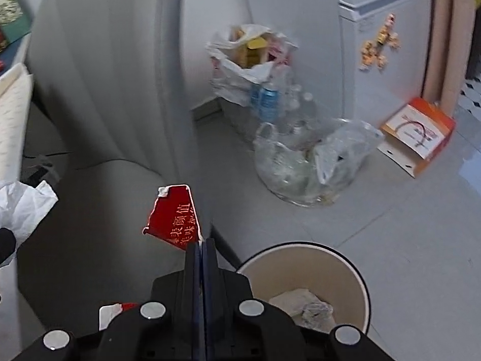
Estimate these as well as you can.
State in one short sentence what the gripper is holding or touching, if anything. The gripper appears to be holding a torn red piece of packaging with gold-coloured writing on it.
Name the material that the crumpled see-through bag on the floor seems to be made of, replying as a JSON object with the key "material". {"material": "plastic"}
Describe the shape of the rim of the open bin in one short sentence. The rim of the bin is round.
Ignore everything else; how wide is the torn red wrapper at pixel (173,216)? 2.1 centimeters
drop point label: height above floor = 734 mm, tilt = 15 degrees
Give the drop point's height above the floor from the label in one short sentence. The drop point's height above the floor is 734 mm.
